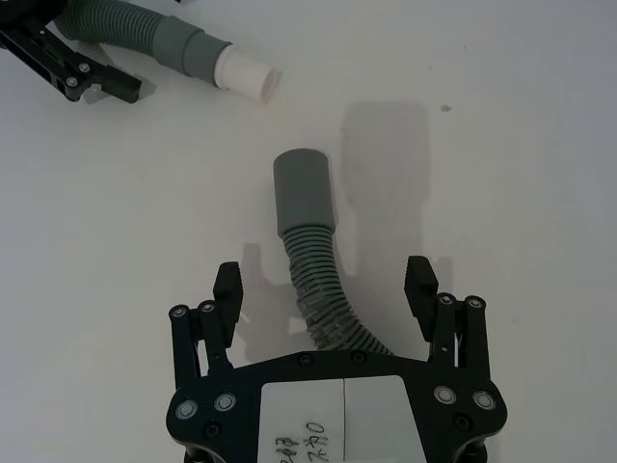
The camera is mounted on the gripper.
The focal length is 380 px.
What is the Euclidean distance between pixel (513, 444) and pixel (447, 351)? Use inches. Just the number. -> 3.9
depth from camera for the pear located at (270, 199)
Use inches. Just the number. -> pear not found
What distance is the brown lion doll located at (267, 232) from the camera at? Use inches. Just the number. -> brown lion doll not visible
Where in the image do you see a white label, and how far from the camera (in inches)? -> (342, 421), 3.3 in
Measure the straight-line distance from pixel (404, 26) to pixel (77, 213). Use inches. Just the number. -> 8.9
